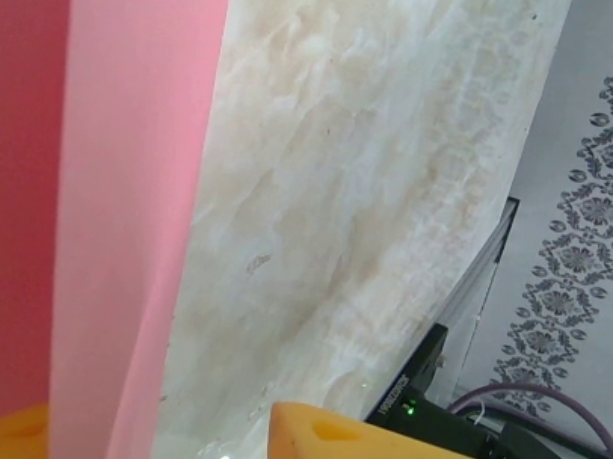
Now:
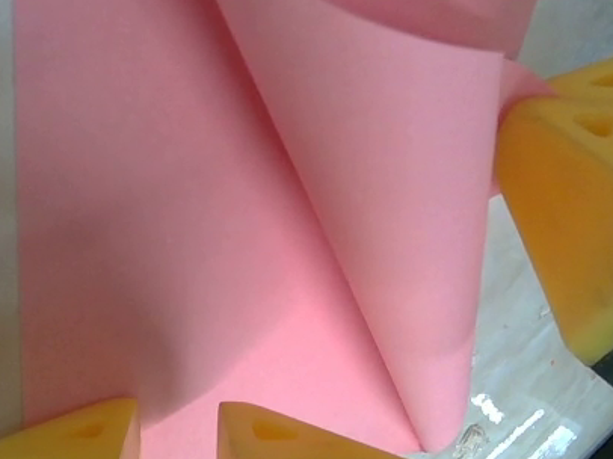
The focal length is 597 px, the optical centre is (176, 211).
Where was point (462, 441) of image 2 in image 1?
out of view
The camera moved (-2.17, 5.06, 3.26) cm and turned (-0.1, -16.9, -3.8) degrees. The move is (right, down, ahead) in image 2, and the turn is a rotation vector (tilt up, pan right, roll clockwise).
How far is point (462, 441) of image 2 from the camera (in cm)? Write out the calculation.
In image 1: out of view, so can't triangulate
Depth by eye ≈ 18.2 cm
